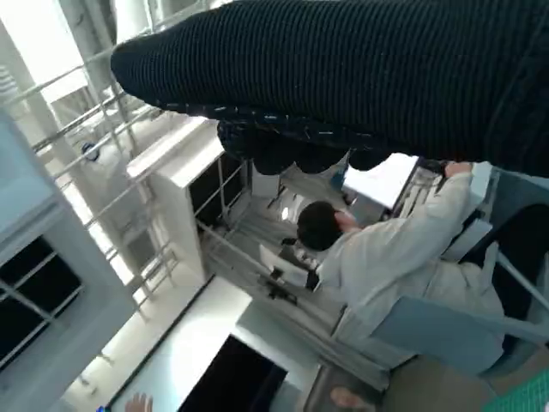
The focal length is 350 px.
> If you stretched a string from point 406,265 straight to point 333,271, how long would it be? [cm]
Approx. 26.2 cm
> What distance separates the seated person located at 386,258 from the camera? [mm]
Approx. 1069 mm
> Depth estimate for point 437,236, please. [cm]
Approx. 100.3 cm
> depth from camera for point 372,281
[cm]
Approx. 109.8 cm
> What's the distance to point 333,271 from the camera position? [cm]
Approx. 121.3 cm
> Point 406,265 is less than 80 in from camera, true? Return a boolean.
True
